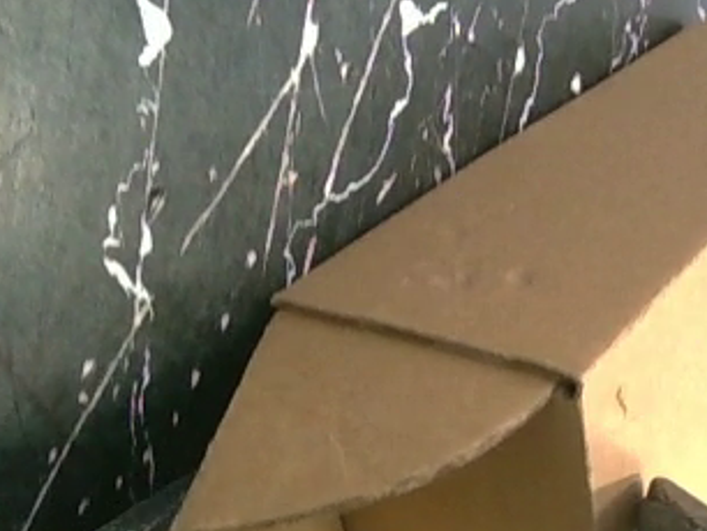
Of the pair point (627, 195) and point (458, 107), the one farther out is point (458, 107).
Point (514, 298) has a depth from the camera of 13.7 centimeters.
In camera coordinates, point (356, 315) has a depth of 14.0 centimeters.
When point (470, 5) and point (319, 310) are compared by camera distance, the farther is point (470, 5).
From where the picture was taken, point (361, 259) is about 15.8 centimeters away.
